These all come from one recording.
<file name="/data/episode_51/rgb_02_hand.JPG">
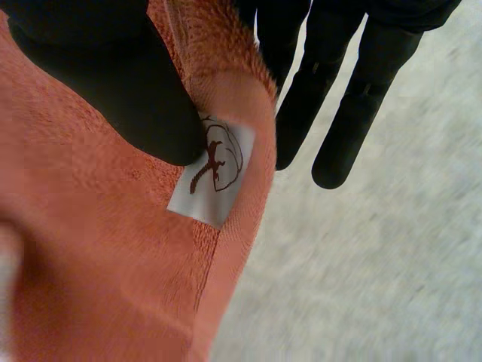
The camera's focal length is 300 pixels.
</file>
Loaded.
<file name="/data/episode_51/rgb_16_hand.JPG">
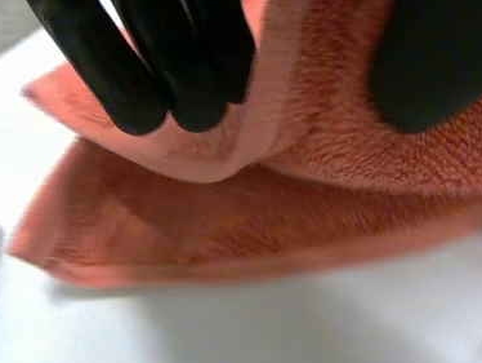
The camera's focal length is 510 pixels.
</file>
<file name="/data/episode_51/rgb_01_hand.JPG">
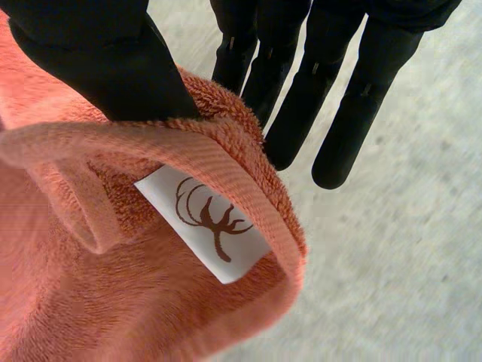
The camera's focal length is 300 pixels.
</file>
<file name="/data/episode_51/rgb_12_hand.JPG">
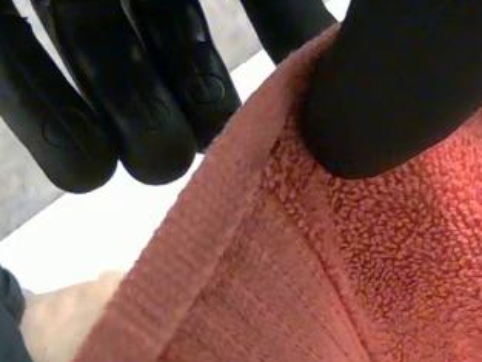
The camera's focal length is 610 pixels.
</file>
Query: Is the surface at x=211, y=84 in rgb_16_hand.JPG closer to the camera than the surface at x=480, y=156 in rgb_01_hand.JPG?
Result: Yes
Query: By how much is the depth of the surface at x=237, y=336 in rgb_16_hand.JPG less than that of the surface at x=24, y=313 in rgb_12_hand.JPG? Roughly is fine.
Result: 20 centimetres
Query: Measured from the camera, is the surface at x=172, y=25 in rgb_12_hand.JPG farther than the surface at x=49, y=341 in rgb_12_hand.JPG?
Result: No
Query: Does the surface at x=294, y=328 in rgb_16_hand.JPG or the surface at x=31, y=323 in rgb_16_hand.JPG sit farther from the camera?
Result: The surface at x=31, y=323 in rgb_16_hand.JPG
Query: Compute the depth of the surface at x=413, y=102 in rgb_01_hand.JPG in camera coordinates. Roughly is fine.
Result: 50 centimetres
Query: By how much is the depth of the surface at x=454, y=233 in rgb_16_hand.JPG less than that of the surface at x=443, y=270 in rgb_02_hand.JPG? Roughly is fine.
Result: 33 centimetres
